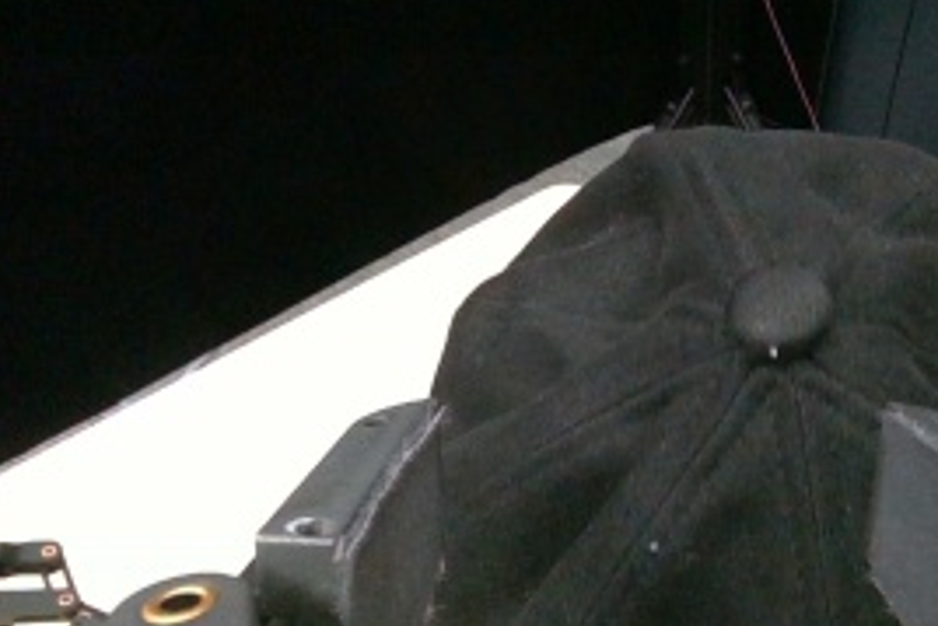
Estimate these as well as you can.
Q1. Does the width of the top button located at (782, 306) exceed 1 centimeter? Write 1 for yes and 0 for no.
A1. 1

